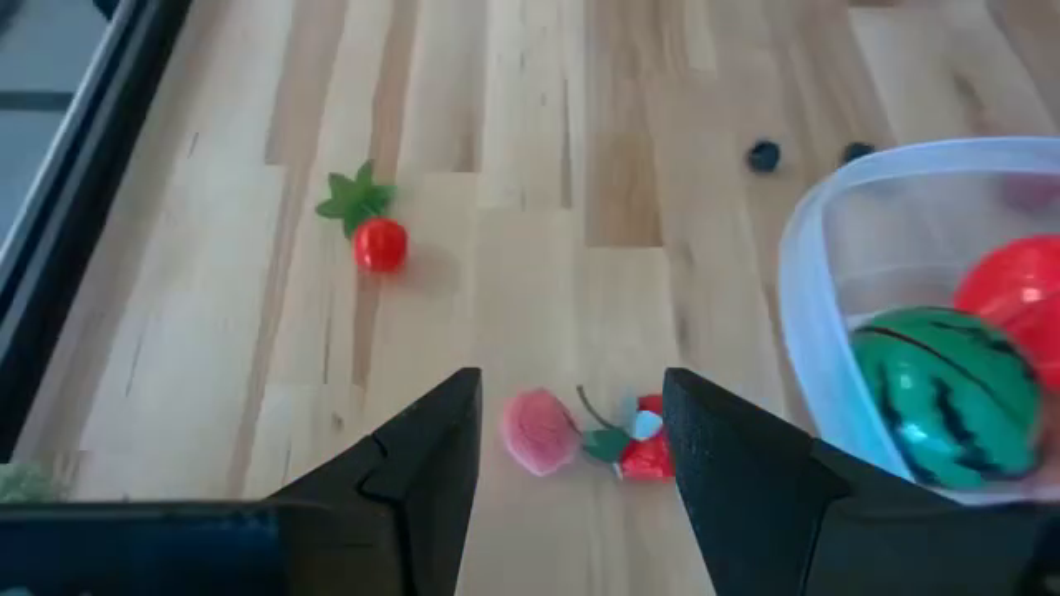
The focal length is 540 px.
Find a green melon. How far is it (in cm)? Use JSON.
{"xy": [951, 379], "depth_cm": 17.0}
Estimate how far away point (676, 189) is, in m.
0.270
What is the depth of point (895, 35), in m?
0.320
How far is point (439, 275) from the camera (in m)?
0.249
